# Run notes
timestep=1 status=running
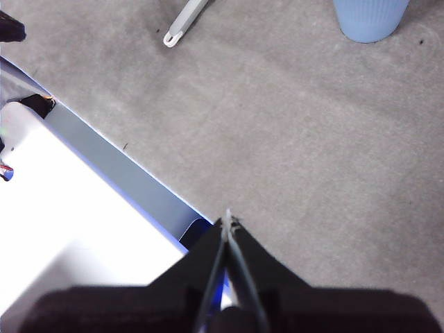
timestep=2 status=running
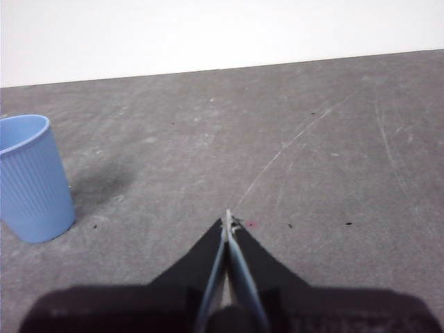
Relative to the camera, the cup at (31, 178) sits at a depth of 268 mm.
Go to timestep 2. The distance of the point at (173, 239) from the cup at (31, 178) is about 133 mm.
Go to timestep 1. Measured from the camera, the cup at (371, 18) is 265 mm away.
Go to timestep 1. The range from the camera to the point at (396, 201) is 266 mm.
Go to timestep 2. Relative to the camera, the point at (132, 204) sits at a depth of 342 mm.
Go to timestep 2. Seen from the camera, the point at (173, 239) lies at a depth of 293 mm.
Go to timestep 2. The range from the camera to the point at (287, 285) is 80 mm.
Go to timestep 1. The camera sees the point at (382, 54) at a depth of 300 mm.
